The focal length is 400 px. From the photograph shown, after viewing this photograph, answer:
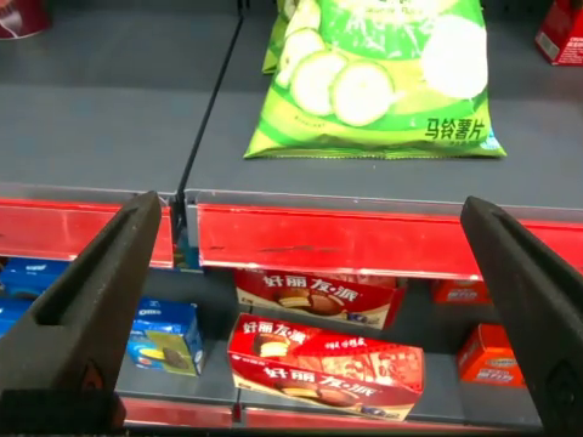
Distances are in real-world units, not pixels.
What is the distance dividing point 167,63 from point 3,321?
1.301 feet

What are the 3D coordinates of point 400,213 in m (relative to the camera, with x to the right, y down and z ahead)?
(0.067, -0.003, 0.246)

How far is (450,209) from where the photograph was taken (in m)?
0.250

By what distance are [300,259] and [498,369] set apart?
1.472ft

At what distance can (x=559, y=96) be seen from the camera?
1.083 feet

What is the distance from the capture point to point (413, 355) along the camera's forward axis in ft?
1.635

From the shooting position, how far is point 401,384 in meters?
0.481

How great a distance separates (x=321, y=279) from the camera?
1.902 ft

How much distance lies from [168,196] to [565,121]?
0.987 feet

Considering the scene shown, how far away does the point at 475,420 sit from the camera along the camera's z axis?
0.553 m

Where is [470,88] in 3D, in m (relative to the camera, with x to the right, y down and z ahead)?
(0.110, -0.080, 0.244)

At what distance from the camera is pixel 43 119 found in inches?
12.16

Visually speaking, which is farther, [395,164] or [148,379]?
[148,379]

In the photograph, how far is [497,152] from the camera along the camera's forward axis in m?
0.266

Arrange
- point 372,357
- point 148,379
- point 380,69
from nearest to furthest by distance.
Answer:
point 380,69 → point 372,357 → point 148,379

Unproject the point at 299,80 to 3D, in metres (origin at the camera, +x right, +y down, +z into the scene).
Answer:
(0.005, -0.087, 0.250)

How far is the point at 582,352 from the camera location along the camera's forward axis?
0.072 metres

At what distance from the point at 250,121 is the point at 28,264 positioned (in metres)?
0.447

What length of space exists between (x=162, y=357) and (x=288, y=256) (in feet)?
1.303

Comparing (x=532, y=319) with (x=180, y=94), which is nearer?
(x=532, y=319)

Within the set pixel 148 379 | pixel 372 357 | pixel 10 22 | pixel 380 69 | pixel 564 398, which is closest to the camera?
pixel 564 398

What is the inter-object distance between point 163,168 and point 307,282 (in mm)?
361

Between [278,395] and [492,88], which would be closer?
[492,88]
